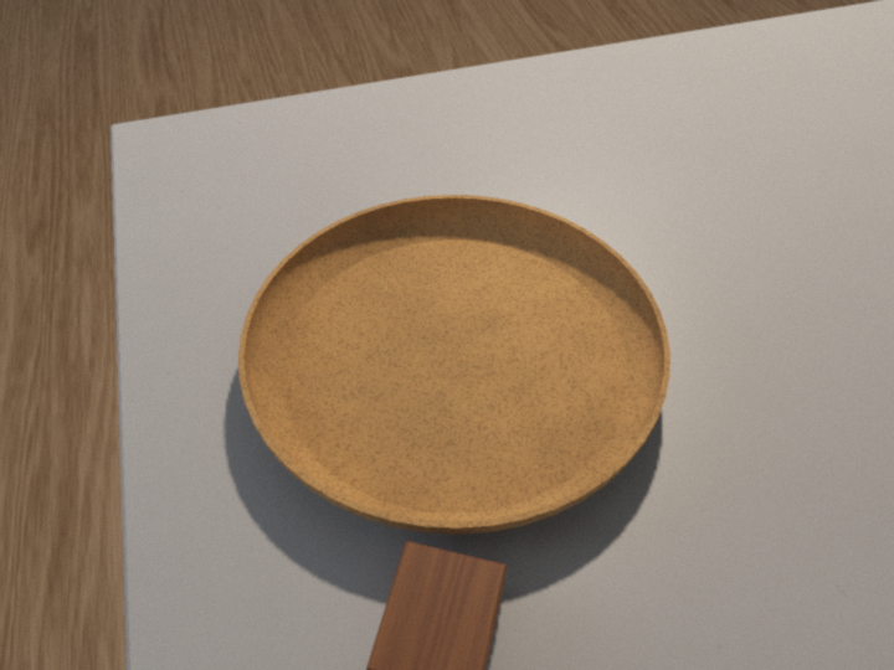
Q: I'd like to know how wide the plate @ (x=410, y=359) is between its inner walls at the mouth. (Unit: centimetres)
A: 20.5
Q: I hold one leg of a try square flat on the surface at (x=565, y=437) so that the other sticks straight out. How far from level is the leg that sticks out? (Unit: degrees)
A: 90
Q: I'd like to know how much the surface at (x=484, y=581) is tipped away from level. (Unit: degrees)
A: 0
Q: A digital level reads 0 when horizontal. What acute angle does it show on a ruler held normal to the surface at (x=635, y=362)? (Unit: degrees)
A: 58
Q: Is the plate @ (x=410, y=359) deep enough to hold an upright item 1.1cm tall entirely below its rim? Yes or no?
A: Yes.
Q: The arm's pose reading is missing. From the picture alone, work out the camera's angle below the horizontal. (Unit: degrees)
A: 50
